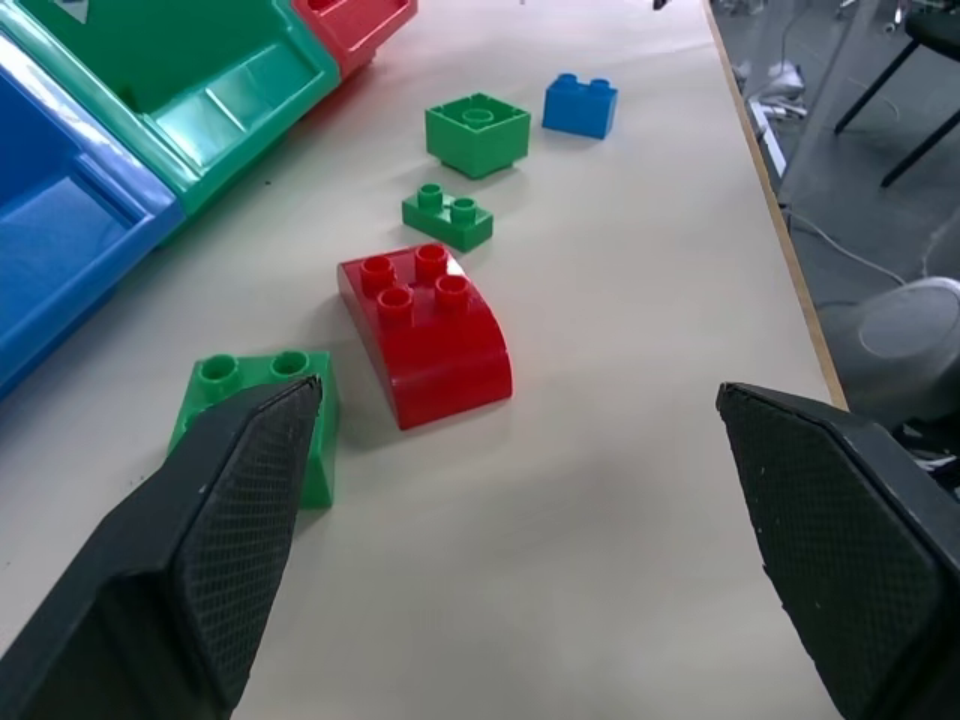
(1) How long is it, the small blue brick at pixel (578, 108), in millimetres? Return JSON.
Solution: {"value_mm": 32}
